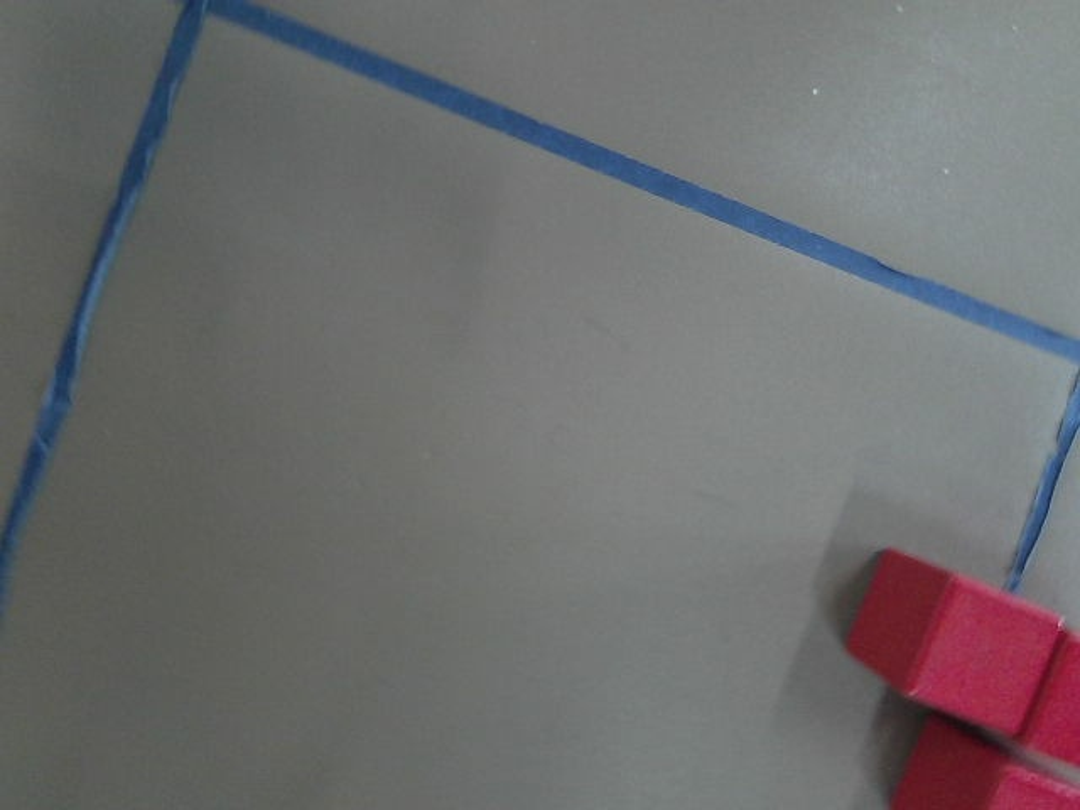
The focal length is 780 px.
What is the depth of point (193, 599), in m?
0.316
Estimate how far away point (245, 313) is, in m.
0.313
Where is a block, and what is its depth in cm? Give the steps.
Location: (957, 645)
Edge pixels: (927, 703), (976, 581)
Span in the image = sqrt((976 - 927)**2 + (703 - 581)**2) = 131 px
Real span ~ 5.0 cm
Distance = focal length * real span / span in the image = 780 * 5.0 / 131 = 29.8 cm
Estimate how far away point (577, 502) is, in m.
0.330
